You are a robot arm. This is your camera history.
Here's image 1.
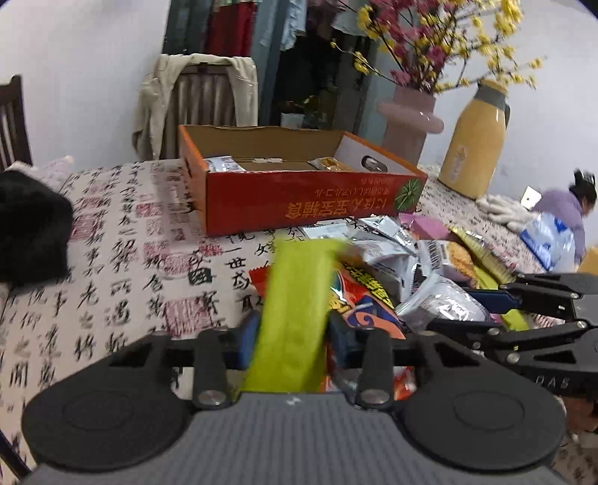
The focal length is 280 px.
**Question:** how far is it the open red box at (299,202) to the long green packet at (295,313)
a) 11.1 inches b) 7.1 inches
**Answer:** b) 7.1 inches

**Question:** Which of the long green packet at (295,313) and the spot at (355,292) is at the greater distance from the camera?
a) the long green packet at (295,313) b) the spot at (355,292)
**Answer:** b) the spot at (355,292)

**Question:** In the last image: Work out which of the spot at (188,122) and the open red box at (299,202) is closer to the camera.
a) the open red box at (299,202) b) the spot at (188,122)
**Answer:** a) the open red box at (299,202)

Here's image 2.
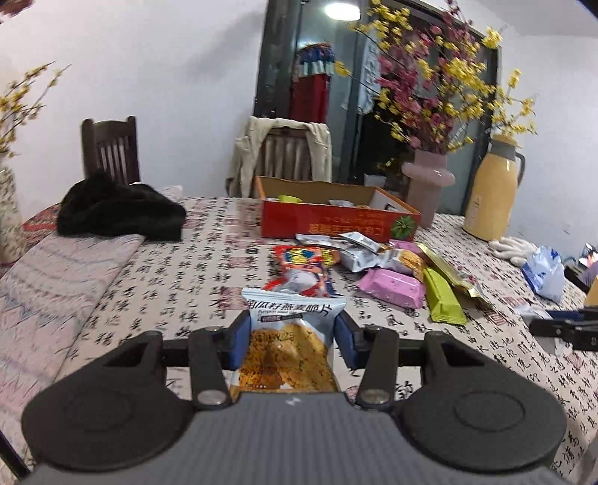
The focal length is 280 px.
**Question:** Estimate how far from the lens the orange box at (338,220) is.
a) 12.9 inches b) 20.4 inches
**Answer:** b) 20.4 inches

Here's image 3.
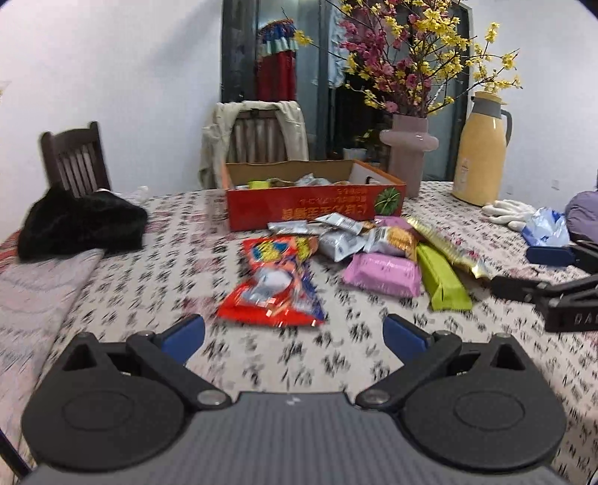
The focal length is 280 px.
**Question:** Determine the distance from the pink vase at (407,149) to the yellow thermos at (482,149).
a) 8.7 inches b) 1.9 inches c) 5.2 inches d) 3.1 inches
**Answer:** a) 8.7 inches

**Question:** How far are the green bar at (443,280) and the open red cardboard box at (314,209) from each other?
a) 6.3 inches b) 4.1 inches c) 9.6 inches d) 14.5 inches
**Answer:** c) 9.6 inches

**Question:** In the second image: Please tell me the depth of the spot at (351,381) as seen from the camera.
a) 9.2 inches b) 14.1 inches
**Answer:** a) 9.2 inches

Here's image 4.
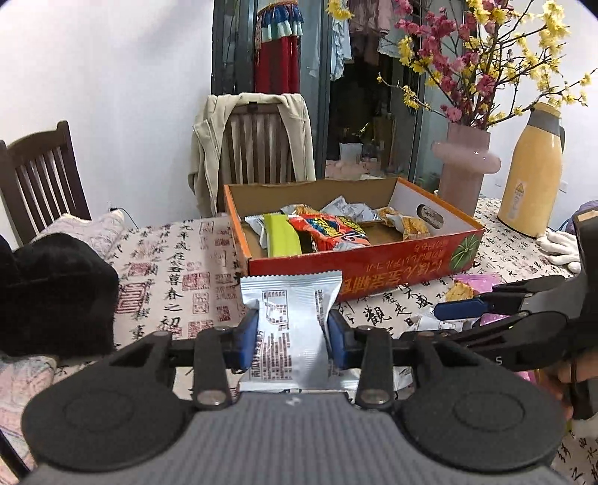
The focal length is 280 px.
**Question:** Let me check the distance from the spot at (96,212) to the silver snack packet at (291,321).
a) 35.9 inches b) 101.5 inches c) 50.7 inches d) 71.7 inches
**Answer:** c) 50.7 inches

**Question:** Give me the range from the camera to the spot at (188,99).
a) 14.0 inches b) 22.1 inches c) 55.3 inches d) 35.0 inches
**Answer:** c) 55.3 inches

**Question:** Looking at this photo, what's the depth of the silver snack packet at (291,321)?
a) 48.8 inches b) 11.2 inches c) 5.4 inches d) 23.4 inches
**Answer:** c) 5.4 inches

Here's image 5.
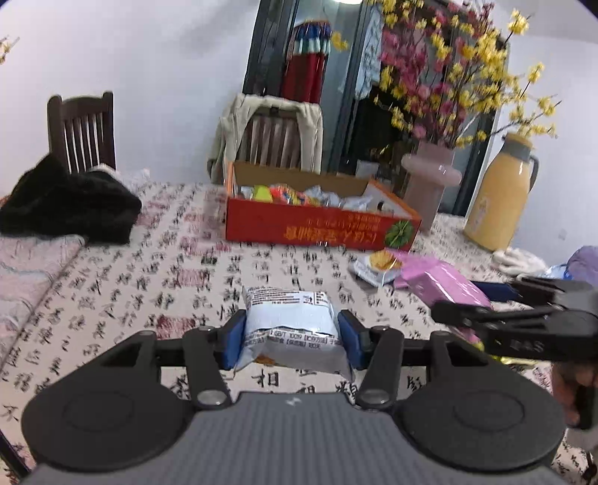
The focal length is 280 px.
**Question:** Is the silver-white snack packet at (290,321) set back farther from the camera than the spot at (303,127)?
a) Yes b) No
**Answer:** b) No

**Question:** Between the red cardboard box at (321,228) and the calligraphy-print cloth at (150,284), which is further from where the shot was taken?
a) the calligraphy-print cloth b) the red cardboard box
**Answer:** b) the red cardboard box

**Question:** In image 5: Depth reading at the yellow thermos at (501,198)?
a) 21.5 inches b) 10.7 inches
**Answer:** a) 21.5 inches

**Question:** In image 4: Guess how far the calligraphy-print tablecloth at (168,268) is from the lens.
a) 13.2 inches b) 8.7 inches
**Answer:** a) 13.2 inches

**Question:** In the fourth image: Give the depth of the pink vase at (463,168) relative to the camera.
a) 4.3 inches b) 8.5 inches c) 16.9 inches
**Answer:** c) 16.9 inches

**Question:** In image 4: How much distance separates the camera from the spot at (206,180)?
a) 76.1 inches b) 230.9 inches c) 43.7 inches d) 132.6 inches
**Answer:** c) 43.7 inches

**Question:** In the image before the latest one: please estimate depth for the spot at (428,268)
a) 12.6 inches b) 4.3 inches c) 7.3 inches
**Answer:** a) 12.6 inches

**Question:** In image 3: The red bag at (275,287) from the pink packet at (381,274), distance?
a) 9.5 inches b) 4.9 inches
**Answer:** b) 4.9 inches

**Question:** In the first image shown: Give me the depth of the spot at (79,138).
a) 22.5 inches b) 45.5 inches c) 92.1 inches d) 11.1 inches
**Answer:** b) 45.5 inches

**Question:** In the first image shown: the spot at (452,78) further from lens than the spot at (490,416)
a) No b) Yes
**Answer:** b) Yes

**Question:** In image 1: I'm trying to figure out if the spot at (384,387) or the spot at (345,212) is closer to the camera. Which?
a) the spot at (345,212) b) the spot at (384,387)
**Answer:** b) the spot at (384,387)

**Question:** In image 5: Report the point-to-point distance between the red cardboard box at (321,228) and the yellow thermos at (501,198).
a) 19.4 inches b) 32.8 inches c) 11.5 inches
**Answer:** a) 19.4 inches

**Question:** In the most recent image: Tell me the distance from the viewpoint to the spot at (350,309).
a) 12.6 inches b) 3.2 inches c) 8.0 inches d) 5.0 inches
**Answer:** a) 12.6 inches

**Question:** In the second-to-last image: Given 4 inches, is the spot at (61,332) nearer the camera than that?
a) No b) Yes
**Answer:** a) No

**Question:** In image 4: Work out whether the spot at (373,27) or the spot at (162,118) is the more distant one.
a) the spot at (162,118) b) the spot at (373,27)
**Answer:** b) the spot at (373,27)

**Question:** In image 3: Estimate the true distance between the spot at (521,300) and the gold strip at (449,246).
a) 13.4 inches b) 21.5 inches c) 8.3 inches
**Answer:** c) 8.3 inches

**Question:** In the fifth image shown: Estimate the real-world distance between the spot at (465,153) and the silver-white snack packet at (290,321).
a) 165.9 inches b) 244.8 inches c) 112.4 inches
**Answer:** c) 112.4 inches

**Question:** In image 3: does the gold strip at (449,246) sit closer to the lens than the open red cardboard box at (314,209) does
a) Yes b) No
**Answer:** a) Yes

